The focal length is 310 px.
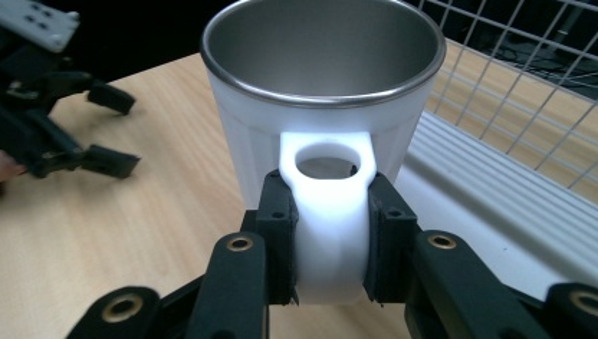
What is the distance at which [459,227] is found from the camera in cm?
23.3

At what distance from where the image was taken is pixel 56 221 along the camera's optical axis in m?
0.245

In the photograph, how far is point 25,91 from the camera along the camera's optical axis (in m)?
0.226

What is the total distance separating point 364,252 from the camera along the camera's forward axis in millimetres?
78

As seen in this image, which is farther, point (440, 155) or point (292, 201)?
point (440, 155)

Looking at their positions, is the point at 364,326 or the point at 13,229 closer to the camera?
the point at 364,326

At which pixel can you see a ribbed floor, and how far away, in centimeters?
(496,213), 24.1 centimeters

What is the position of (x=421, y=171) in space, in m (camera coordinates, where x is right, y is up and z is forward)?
(0.105, -0.002, 0.268)

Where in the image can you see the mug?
(324,84)

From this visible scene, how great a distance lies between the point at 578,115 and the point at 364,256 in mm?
407

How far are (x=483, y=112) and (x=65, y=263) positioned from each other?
0.397 meters

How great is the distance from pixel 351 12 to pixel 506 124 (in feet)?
0.891

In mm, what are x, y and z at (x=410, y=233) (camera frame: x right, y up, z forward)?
(25, -14, 71)

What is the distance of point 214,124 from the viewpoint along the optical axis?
1.074 ft

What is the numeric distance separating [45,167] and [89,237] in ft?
0.200

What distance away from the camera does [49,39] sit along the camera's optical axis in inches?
7.88

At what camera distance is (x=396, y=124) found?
9.4cm

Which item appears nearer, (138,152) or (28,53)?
(28,53)

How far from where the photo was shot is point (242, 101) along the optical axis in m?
0.088
